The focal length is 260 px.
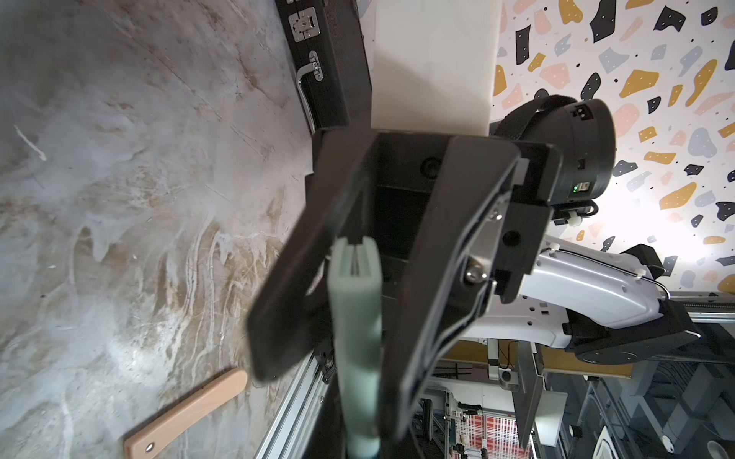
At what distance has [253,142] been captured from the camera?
29.6 centimetres

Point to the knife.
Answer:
(353, 318)

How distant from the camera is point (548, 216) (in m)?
0.099

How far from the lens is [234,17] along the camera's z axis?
0.917 feet

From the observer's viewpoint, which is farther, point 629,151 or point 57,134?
point 629,151

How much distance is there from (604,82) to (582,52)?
66mm

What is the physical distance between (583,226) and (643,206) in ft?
0.344

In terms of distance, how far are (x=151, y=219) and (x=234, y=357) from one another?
0.143 meters

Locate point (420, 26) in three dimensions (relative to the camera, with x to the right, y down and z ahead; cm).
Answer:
(2.0, -6.8, 8.9)

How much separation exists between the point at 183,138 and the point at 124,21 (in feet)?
0.251

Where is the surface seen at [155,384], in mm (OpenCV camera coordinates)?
(-154, 102, 191)

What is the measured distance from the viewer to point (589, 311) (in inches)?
10.32

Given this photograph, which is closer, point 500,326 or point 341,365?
point 341,365

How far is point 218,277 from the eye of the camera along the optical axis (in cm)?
24.5

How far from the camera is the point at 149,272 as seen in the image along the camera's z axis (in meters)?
0.191

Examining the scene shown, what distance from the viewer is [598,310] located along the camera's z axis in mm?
258

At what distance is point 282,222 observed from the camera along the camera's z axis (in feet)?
1.100

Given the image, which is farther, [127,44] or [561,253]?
[561,253]
